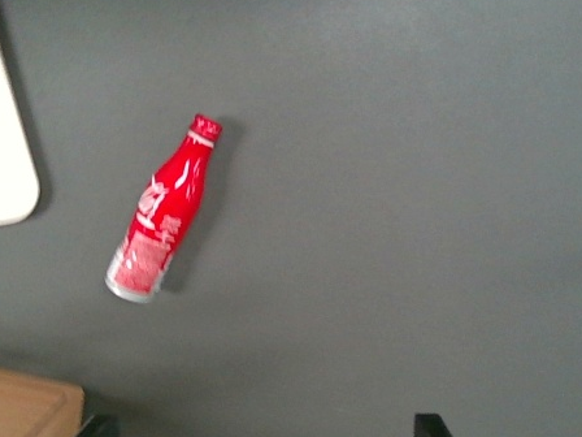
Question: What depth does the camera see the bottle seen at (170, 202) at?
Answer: 46.2 centimetres.

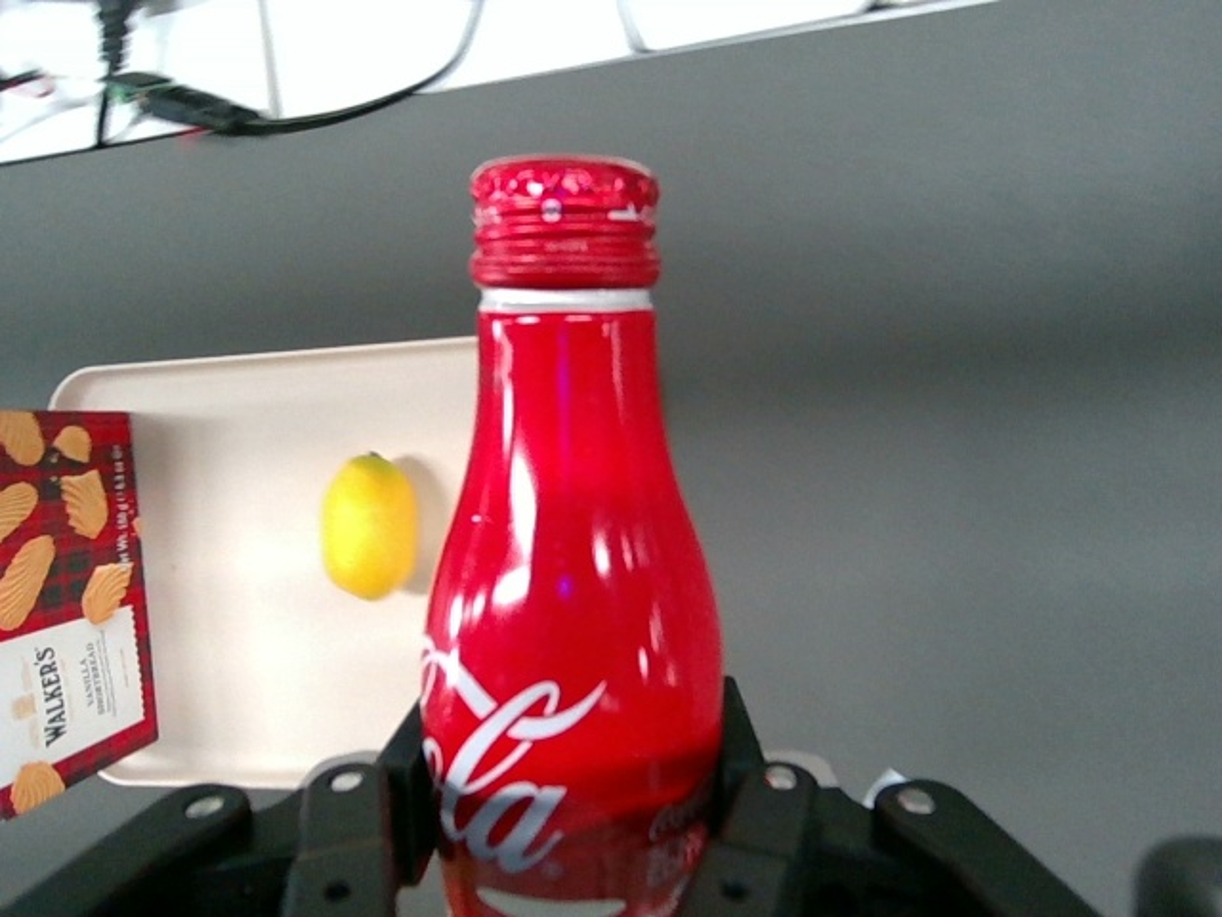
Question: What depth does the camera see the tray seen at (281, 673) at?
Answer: 45.2 centimetres.

